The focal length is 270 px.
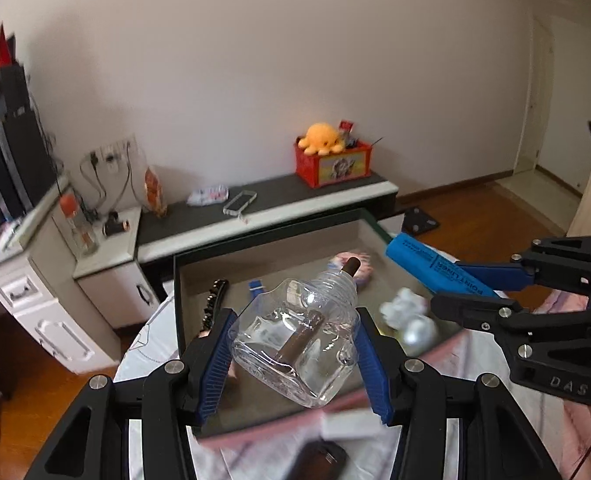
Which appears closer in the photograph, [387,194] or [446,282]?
[446,282]

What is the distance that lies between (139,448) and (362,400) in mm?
229

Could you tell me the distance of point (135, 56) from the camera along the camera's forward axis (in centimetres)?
75.0

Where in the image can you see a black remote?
(307,478)

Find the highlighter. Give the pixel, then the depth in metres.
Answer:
(438, 268), 0.144 metres

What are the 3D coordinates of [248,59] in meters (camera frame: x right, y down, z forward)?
(-0.198, -0.770, 0.951)

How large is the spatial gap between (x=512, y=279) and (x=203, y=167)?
4.031ft

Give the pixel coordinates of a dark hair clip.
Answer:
[215, 303]

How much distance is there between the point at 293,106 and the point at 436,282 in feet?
3.98

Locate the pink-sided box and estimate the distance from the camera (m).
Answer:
(254, 434), 0.178 m

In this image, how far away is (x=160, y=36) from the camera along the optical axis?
0.74 m

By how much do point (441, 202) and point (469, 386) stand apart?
6.945 feet

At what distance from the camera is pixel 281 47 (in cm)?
96.9

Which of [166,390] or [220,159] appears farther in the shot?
[220,159]

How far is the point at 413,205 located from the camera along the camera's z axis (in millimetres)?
1782

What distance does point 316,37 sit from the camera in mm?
986

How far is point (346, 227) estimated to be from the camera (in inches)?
15.68

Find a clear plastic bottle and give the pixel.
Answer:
[298,347]

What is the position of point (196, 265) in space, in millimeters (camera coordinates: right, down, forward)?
(-131, 33, 340)

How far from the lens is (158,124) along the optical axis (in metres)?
0.96

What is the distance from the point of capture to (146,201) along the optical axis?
3.675 feet

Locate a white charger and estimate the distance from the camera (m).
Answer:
(350, 423), 0.183 m

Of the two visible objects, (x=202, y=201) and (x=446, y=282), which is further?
(x=202, y=201)
